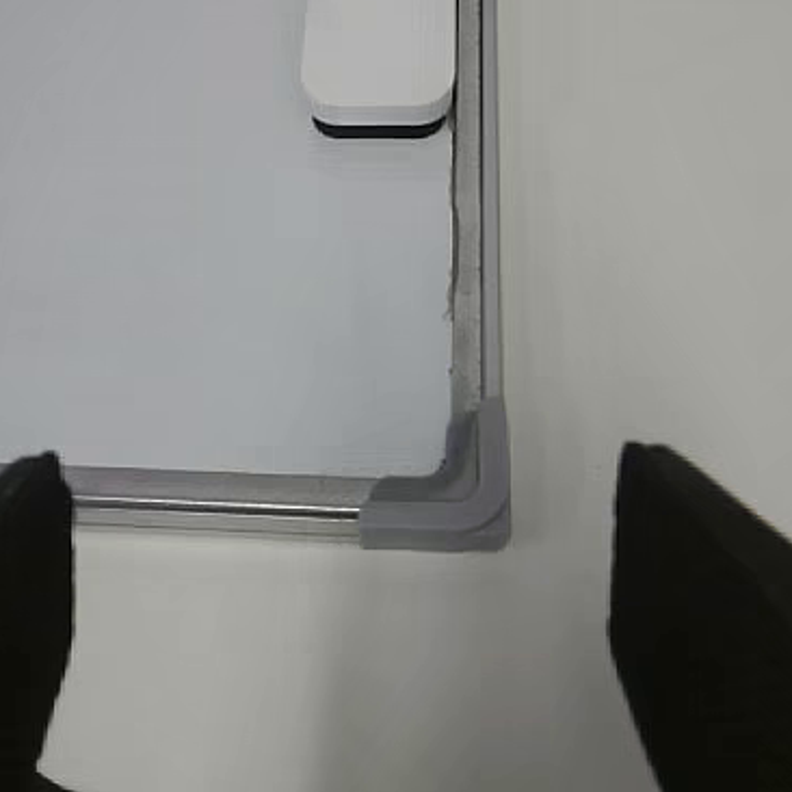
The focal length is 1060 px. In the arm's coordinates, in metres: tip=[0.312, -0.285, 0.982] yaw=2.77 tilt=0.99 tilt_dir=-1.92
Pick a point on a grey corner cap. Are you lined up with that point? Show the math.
Grey corner cap: pixel (455, 509)
Spot straight below the gripper: (355, 782)
Error right in the image ≈ 0.031 m
Error up in the image ≈ 0.071 m
Image right, in the arm's axes = (cos(yaw), sin(yaw)) = (cos(2.77), sin(2.77)) = (-0.932, 0.363)
Image up, in the arm's axes = (-sin(yaw), cos(yaw)) = (-0.363, -0.932)
Move = error right × image right + error up × image up = 0.031 × (-0.932, 0.363) + 0.071 × (-0.363, -0.932) = (-0.055, -0.055) m
New position = tip + move = (0.312, -0.285) + (-0.055, -0.055) = (0.257, -0.340) m
Length of the move = √((-0.055)² + (-0.055)²) = 0.078 m
Lined up (within 0.02 m)? 0.078 ≥ 0.02, so no
